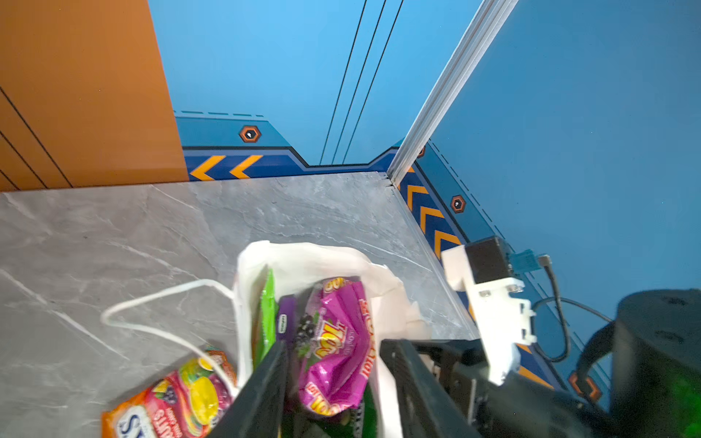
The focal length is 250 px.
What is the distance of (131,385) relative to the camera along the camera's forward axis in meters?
0.345

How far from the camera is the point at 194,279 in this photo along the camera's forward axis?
445 mm

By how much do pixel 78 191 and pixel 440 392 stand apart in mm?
677

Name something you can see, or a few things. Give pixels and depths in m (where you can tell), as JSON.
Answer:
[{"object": "purple packet", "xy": [333, 371], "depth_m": 0.257}, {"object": "cord handle", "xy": [156, 297]}]

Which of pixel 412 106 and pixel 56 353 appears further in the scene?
pixel 412 106

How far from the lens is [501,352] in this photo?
0.167 meters

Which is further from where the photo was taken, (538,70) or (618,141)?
(538,70)

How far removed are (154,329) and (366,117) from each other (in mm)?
589

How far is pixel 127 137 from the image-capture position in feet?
1.503

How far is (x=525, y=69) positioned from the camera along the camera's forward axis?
0.474 m

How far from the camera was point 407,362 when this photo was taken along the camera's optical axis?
8.4 cm

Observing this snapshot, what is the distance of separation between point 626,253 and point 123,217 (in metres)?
0.865

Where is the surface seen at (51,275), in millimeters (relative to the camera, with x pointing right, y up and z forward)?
(-458, -89, 387)

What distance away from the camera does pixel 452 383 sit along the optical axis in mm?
159

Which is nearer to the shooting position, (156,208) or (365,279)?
(365,279)

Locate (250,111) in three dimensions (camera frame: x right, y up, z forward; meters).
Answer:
(-0.188, 0.199, 0.508)

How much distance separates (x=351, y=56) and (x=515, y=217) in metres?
0.461

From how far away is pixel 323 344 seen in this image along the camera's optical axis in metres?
0.266
